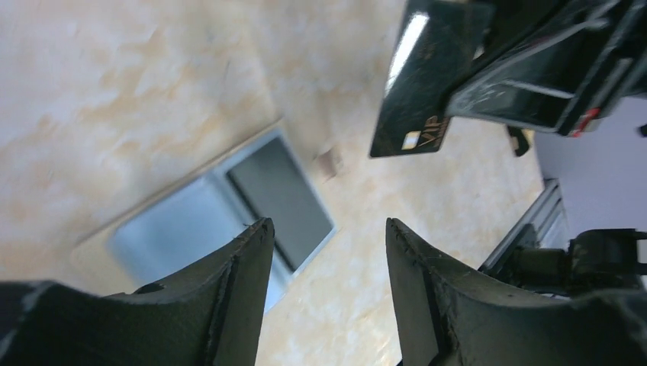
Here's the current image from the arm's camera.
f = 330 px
Pick the farther one: the spot at [103, 146] or the spot at [333, 158]. spot at [333, 158]
How far does the thin black credit card at [427, 76] sit from the spot at [103, 146]? [centimetres] 18
Work out how far the thin black credit card at [427, 76] is from the camera's viewpoint. [centimetres] 17
How far into the scene is the spot at [21, 272], counting from the camera? [centimetres] 15
What depth would a depth sensor at the camera report for the spot at [354, 110]? [centimetres] 31
Is it the spot at [330, 192] or the spot at [493, 231] that's farther from the camera? spot at [493, 231]
Camera-to-spot at [201, 293] range? [centimetres] 7
